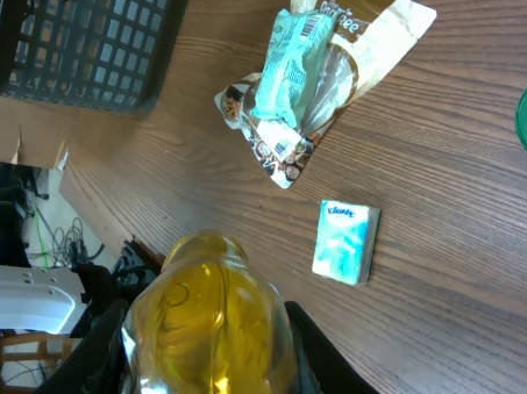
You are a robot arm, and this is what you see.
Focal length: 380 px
[request] need width of the crinkled teal plastic packet @ 304,31
In centimetres, please. Roughly is fine.
[reply] 6 centimeters.
[request] Sanity check: how long is the crinkled teal plastic packet @ 304,31 really in centimetres? Roughly is fine.
[reply] 12 centimeters.
[request] What's the range from the camera to the crinkled teal plastic packet @ 304,31 in centimetres? Roughly is fine.
[reply] 38 centimeters.
